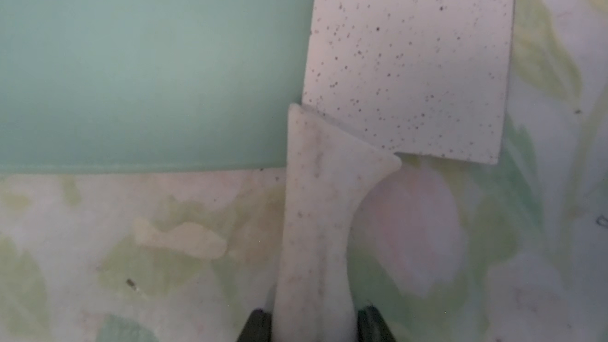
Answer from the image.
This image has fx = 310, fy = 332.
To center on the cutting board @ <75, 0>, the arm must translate left.
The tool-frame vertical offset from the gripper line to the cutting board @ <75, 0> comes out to 80 millimeters up.
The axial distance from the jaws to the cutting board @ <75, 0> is 43 millimeters.
